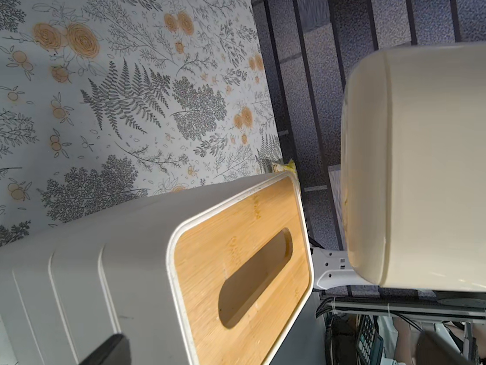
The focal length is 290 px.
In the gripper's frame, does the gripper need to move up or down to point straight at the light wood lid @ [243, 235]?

down

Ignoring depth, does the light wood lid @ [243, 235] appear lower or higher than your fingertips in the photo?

higher

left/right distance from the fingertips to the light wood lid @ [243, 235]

1.9 cm left

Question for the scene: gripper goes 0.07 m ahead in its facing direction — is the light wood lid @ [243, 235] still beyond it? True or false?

true

